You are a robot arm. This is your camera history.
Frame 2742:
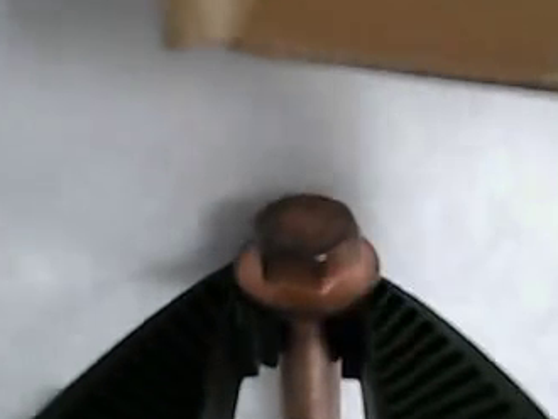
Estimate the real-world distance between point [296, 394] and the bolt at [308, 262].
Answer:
2.6cm
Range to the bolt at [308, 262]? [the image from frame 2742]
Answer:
10.7cm
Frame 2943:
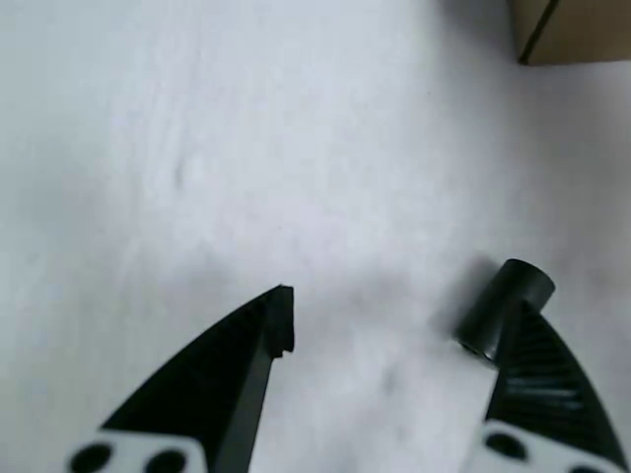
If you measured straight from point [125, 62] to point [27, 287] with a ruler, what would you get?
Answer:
10.6cm
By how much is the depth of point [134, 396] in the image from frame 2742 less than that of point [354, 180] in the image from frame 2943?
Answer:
7.6cm
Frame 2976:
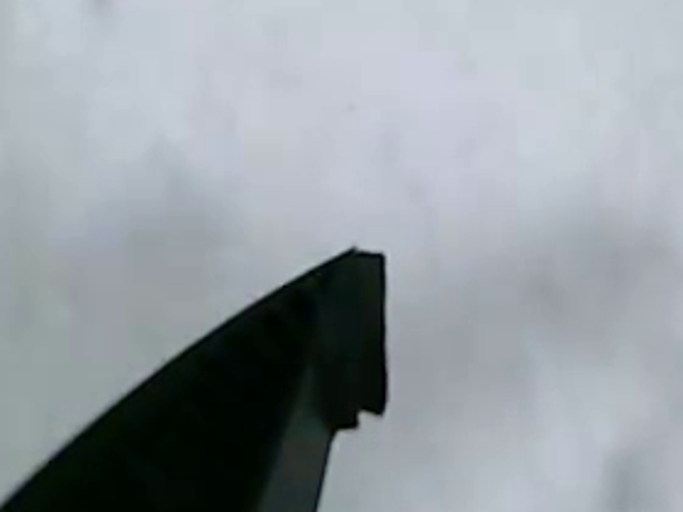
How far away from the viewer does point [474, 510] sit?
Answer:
15.7cm
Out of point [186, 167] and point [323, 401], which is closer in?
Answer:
point [323, 401]
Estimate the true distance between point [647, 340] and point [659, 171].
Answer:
2.5cm
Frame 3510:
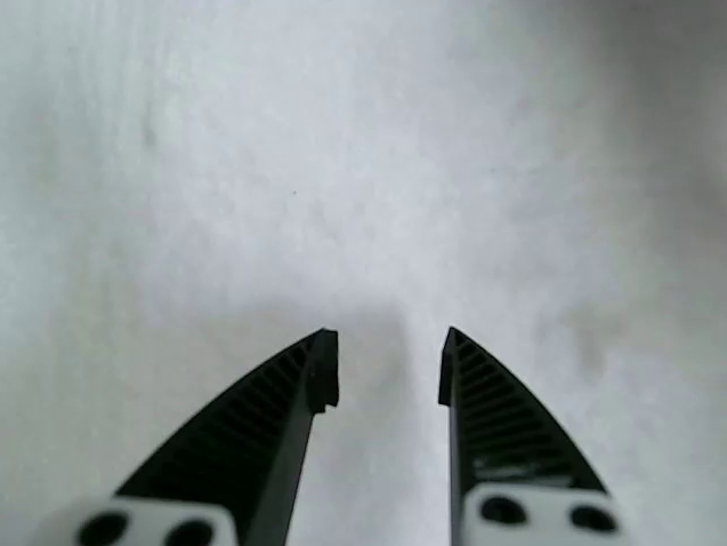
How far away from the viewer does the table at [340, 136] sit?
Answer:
14.7cm
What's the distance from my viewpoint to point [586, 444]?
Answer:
13.4cm
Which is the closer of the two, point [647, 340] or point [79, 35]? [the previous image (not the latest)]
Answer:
point [647, 340]
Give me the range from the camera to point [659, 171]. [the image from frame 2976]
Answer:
16.1cm
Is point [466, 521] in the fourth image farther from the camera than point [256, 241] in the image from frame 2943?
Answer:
no
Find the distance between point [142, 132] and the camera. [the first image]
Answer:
10.9cm
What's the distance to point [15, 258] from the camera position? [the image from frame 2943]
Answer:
17.7cm
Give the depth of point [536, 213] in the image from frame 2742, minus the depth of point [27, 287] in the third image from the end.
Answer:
-6.3cm
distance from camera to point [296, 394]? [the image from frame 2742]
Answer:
12.1cm
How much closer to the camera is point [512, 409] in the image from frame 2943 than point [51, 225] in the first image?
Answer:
3.4cm
